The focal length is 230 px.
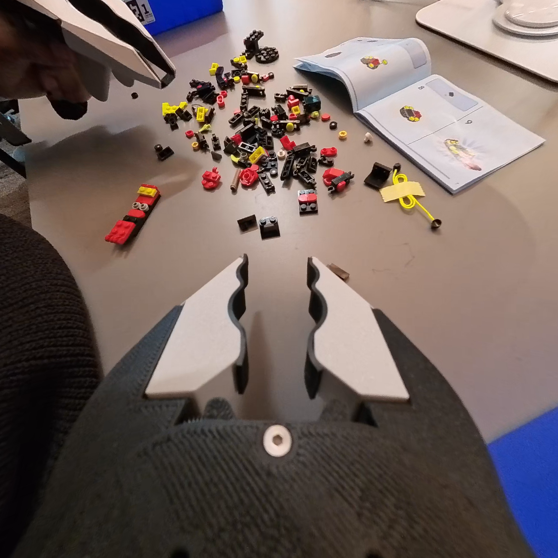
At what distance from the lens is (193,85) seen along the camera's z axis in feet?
0.979

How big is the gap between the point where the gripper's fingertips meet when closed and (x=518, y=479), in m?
0.170

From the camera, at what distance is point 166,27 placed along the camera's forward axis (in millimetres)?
373

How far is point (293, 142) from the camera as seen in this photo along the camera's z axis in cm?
24.1

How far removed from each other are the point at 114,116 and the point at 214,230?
0.776 feet

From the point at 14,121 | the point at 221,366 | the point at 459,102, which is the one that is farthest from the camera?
the point at 14,121

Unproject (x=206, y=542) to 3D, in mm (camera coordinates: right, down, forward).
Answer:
(-12, 42, 38)

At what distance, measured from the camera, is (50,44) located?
19.2 cm

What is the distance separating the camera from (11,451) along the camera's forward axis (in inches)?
4.65

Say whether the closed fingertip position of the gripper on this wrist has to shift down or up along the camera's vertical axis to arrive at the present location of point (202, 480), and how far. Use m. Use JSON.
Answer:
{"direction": "down", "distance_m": 0.052}

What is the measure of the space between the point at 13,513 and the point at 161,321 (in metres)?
0.146

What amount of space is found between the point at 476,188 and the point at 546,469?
0.626 ft

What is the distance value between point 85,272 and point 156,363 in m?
0.186

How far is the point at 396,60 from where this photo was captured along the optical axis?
0.806 feet

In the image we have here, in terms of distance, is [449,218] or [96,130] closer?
[449,218]

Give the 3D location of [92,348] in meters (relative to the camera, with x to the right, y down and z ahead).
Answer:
(-0.134, 0.050, 0.168)

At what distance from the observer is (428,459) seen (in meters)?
0.051

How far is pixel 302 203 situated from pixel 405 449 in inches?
7.25

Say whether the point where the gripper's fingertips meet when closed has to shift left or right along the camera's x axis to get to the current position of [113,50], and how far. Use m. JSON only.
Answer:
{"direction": "left", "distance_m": 0.128}

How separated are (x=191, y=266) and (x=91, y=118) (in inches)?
10.75

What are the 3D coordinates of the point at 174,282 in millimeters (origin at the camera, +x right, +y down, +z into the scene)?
(-84, 3, 188)

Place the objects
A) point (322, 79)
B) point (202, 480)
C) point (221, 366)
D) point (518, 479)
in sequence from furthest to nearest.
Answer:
point (322, 79) > point (518, 479) > point (221, 366) > point (202, 480)

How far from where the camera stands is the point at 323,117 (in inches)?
9.75

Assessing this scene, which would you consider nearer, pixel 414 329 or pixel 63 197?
pixel 414 329

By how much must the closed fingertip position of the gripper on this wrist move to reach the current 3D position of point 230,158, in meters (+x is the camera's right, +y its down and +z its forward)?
(-0.050, -0.110, 0.089)

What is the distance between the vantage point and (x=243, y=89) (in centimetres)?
27.8
